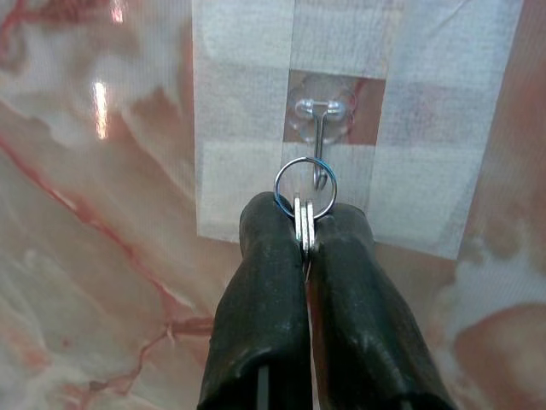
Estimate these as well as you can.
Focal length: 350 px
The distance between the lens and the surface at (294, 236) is 10.1 cm.
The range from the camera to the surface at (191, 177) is 12.3 cm.
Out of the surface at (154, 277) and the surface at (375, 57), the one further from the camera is the surface at (154, 277).
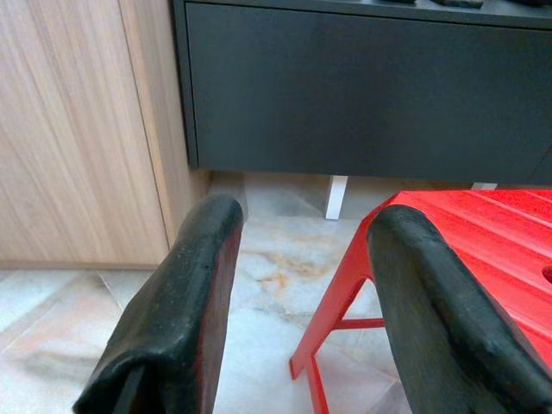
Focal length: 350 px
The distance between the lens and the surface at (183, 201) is 69.5 cm.
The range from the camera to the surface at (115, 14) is 40.6 cm.
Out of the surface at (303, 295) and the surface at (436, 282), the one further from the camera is the surface at (303, 295).
